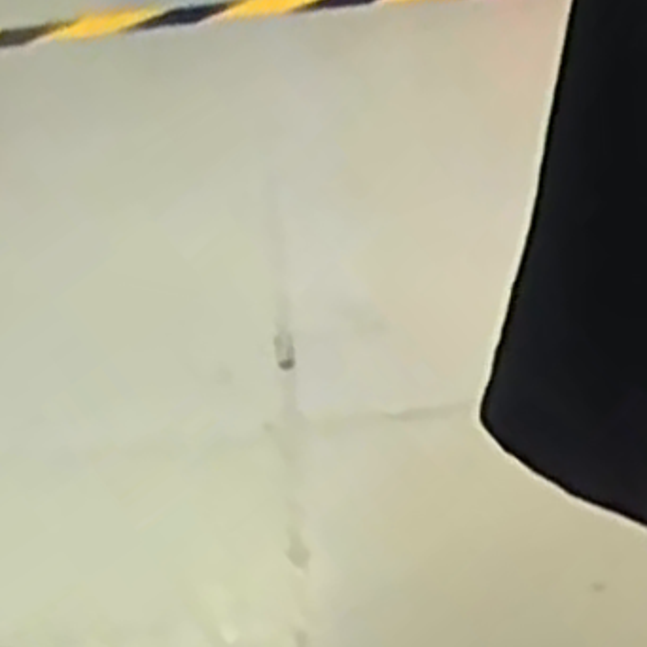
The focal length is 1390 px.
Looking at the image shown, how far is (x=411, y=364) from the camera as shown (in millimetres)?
902

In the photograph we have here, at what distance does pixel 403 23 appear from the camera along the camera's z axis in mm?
1317

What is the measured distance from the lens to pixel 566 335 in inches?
15.62

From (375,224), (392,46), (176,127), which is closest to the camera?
(375,224)

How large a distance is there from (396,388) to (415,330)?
0.054 m

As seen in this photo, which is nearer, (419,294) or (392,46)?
(419,294)

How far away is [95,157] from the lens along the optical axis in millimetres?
1496

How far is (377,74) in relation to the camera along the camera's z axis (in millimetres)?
1260

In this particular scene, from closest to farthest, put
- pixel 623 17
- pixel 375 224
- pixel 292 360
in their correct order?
pixel 623 17, pixel 292 360, pixel 375 224

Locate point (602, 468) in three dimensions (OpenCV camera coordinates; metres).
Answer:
(0.082, 0.043, 0.406)

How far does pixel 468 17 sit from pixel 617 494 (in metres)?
0.946

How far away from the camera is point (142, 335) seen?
3.707 feet

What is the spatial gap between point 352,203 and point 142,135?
506 millimetres

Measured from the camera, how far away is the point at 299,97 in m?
1.249

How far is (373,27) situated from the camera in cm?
132.0

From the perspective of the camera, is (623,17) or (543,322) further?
(543,322)

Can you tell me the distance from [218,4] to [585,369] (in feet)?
3.452

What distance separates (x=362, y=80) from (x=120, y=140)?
36.0 cm

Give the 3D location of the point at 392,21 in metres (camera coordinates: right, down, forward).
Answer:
(0.066, -0.289, 1.323)

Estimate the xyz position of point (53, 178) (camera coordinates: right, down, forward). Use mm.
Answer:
(-281, -152, 1478)

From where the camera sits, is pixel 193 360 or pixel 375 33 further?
pixel 375 33

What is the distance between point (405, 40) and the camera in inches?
51.00

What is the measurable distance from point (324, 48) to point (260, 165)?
7.26 inches
